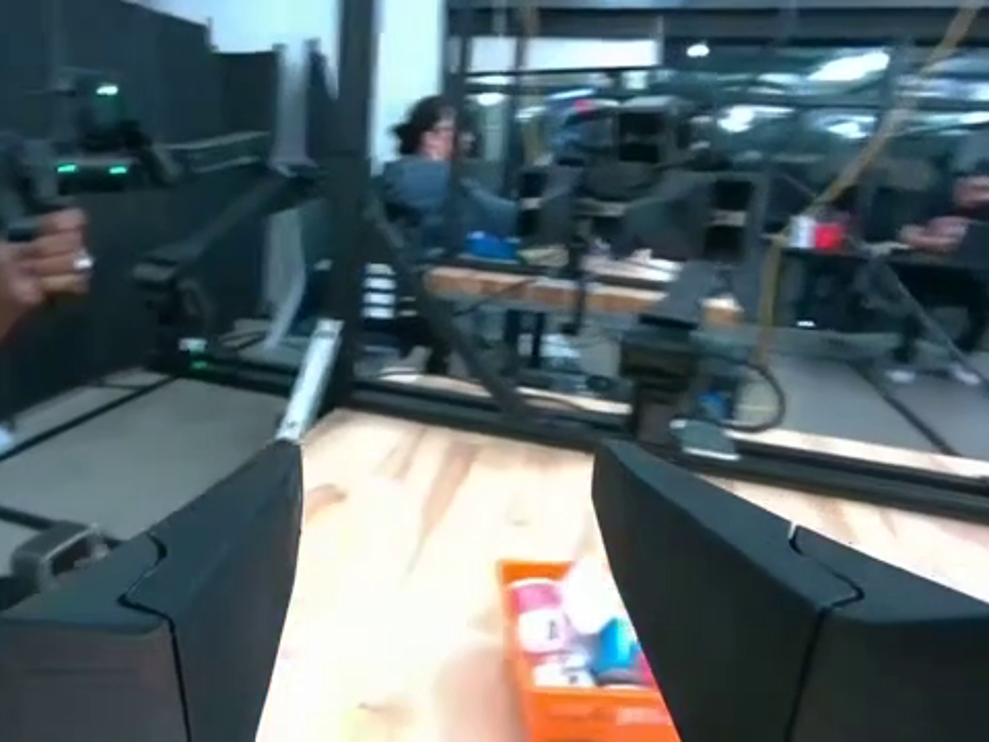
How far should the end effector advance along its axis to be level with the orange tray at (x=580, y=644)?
20.3 centimetres more.
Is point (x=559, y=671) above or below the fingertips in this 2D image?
Point (x=559, y=671) appears below the fingertips in the 2D image.
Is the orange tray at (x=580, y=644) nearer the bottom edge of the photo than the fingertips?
Yes.
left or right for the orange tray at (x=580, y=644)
Right.
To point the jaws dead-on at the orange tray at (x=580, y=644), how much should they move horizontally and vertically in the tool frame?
Shift 9.0 centimetres to the right and 22.5 centimetres down.
